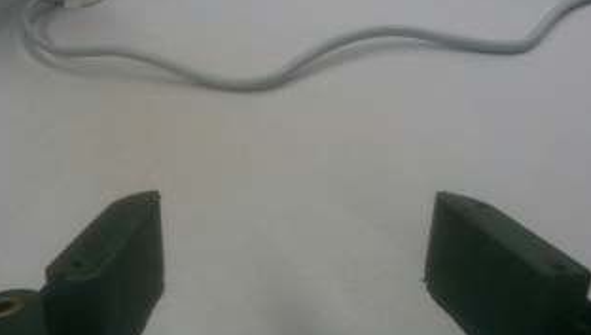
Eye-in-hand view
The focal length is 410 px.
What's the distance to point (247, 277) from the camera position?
0.173 metres
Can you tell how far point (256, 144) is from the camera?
0.227 metres
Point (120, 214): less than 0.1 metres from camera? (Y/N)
Y
